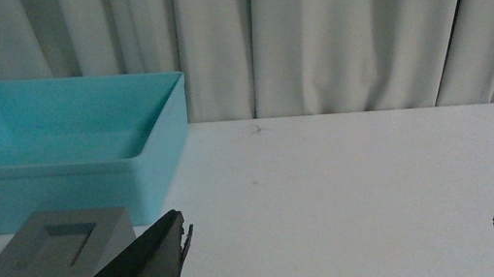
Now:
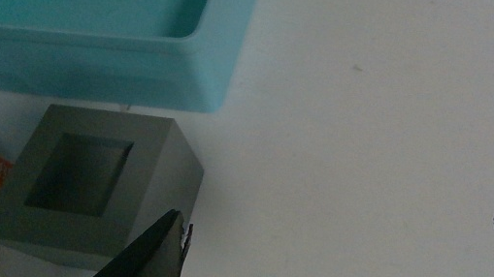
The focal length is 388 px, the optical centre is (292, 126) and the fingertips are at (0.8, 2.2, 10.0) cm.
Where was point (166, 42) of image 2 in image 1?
[118, 161]
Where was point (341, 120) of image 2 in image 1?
[245, 214]
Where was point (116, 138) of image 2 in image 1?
[83, 222]
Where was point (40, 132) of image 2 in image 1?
[25, 227]
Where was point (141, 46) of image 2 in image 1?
[99, 169]
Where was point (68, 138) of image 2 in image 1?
[45, 230]
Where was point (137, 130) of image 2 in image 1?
[98, 215]
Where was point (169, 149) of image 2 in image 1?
[121, 226]
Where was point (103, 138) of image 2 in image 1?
[72, 224]
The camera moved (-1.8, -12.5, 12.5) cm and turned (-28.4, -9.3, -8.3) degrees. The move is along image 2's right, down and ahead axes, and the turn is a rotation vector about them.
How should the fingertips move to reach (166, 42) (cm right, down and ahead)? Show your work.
In image 1: (118, 161)
Lens distortion: small
With the camera's turn undone = (118, 161) rotated by (28.4, 9.3, 8.3) degrees = (188, -60)
Parallax in y = -60 - 42 = -102 px
Pixels from centre = -60 - 126 = -186 px
Depth = (focal length · move down - pixels from centre · move ahead) / parallax = (388 · (-12.5) - (-186) · 12.5) / (-102) = (-4850 - (-2325)) / (-102) = -2525 / (-102) = 24.8 cm
Right of the camera = (x - centre x) · depth / focal length = (166 - 292) · 24.8 / 388 = -8.1 cm
Down from the camera = (y - centre y) · depth / focal length = (42 - 126) · 24.8 / 388 = -5.4 cm
Offset = (right, down, depth) - fingertips = (-8.1, -5.4, 24.8) - (0.8, 2.2, 10.0) = (-8.9, -7.6, 14.8) cm
Would closing now pinch that exact spot? no
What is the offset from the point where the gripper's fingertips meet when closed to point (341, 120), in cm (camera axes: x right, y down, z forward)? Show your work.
In image 1: (245, 214)
Lens distortion: small
With the camera's turn undone = (245, 214) rotated by (28.4, 9.3, 8.3) degrees = (311, 15)
Parallax in y = 15 - 120 = -105 px
Pixels from centre = 15 - 126 = -111 px
Depth = (focal length · move down - pixels from centre · move ahead) / parallax = (388 · (-12.5) - (-111) · 12.5) / (-105) = (-4850 - (-1387.5)) / (-105) = -3462.5 / (-105) = 33.0 cm
Right of the camera = (x - centre x) · depth / focal length = (341 - 292) · 33.0 / 388 = 4.2 cm
Down from the camera = (y - centre y) · depth / focal length = (120 - 126) · 33.0 / 388 = -0.5 cm
Offset = (right, down, depth) - fingertips = (4.2, -0.5, 33.0) - (0.8, 2.2, 10.0) = (3.4, -2.7, 23.0) cm
Would closing now pinch that exact spot? no
